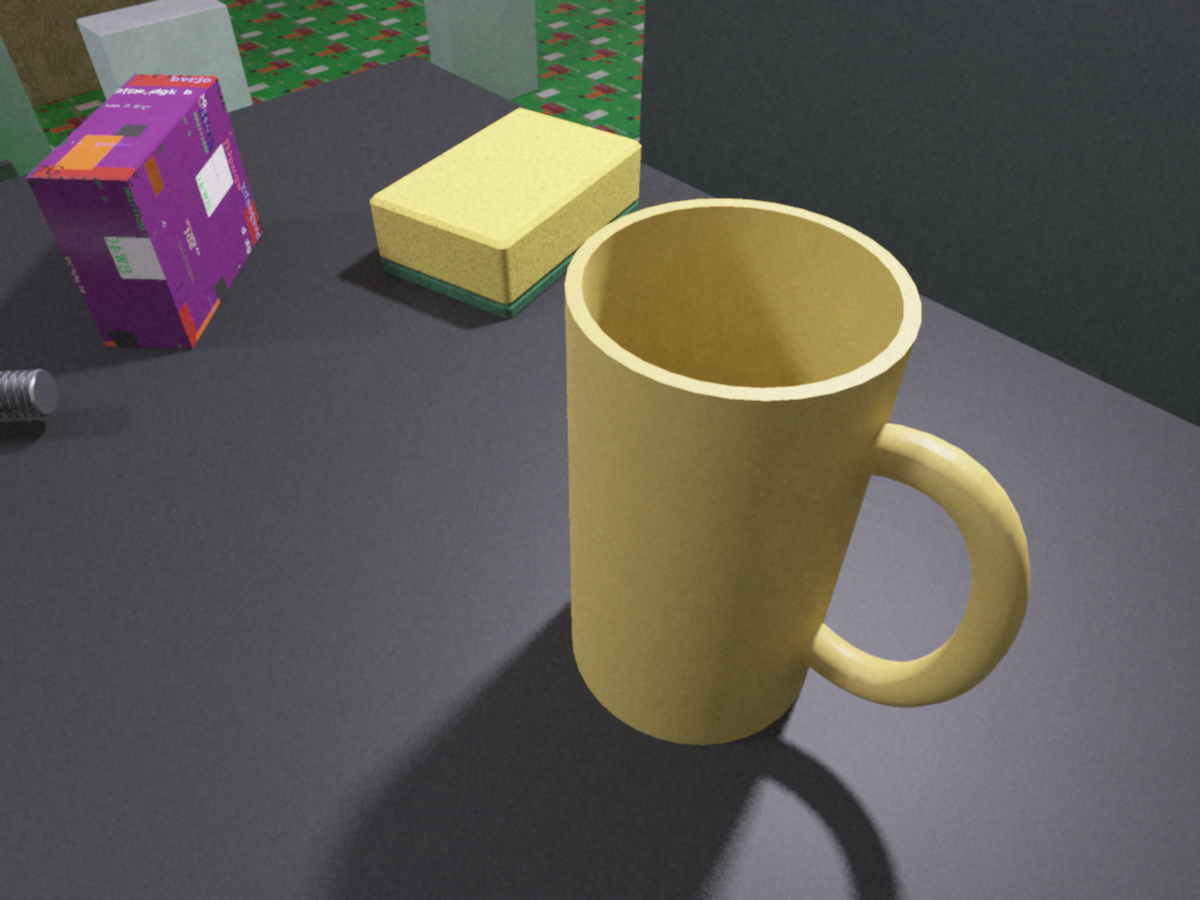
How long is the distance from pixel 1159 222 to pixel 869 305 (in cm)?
41.3

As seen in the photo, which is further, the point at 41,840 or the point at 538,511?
the point at 538,511

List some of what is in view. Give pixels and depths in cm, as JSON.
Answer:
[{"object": "mug", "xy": [751, 473], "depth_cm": 15.3}, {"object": "sponge", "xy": [506, 209], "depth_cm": 34.4}]

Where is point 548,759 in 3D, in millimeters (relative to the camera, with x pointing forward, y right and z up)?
(218, -13, -77)

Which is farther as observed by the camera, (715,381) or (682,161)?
(682,161)

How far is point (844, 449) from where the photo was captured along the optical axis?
0.511 ft

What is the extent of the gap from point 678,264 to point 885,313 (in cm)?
4.7

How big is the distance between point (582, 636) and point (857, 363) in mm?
94

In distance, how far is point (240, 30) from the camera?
2967 millimetres

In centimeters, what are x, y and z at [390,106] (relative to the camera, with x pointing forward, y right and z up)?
(49.3, -11.7, 19.2)

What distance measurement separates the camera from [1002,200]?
1.798 ft

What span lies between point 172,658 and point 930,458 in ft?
0.655

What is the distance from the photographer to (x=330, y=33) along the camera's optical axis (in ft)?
9.698

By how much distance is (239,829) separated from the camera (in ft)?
0.672

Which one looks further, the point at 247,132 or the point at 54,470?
the point at 247,132

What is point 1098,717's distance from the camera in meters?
0.228

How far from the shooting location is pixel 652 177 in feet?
1.431

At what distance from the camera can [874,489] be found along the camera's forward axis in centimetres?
28.5
